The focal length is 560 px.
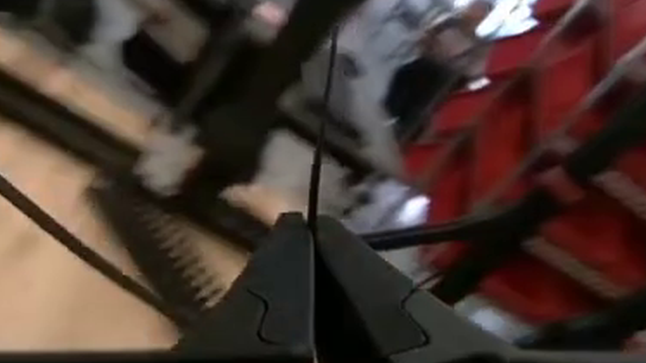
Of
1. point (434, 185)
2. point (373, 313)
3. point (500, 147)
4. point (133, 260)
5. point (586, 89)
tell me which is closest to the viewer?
point (373, 313)

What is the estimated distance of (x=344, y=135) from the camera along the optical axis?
106.7 cm

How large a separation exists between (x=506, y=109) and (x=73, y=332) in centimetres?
214.3

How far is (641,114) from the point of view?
68.5 centimetres

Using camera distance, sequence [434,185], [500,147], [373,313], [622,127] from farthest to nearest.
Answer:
[434,185] → [500,147] → [622,127] → [373,313]

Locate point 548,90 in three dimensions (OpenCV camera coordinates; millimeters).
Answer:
(839, -344, 2179)

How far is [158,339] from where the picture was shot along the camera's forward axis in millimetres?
547

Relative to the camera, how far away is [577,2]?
2374 millimetres

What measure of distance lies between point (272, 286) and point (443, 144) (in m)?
2.63

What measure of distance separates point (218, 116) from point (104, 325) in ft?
0.87

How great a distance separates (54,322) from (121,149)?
0.947ft

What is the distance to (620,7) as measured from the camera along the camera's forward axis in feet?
6.89

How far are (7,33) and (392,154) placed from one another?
775mm

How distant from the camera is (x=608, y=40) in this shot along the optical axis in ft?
6.70

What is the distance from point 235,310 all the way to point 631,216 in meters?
2.33

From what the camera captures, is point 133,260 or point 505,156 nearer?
point 133,260

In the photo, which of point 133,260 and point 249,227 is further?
point 249,227

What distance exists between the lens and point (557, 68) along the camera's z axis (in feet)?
7.29

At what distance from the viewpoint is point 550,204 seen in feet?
2.41

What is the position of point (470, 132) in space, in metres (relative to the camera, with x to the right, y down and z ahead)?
(0.632, -0.217, 2.499)

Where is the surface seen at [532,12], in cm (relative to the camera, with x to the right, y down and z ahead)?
(96.9, -78.7, 267.0)

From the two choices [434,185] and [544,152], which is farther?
[434,185]

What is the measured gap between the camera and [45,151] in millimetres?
636
